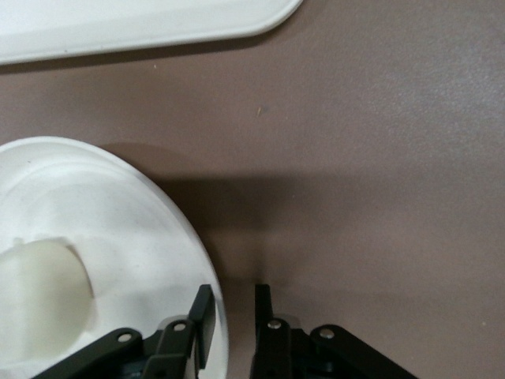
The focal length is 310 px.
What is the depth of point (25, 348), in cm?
14.9
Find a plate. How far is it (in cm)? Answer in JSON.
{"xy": [103, 206], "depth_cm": 17.3}
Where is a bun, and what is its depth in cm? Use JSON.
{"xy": [39, 285], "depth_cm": 15.7}
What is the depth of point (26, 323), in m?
0.15
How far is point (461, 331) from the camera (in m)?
0.14
